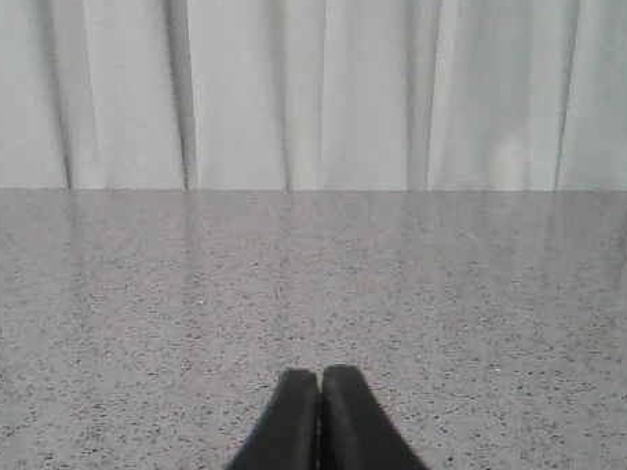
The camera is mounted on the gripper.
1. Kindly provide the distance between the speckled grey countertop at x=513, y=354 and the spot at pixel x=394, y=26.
42.8 centimeters
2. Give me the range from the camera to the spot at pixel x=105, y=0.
71.3 centimeters
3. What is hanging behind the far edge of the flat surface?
A pale, pleated curtain
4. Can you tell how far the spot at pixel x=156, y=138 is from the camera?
75.5 centimeters
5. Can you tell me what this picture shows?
A bare, speckled grey surface stretches back to a light-coloured curtain, with the dark tips of a gripper poking in at the bottom.
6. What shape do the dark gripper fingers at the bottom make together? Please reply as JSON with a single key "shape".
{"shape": "a wedge that narrows to a blunt, flat top"}
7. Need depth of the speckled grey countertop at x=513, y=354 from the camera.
40.7 centimeters
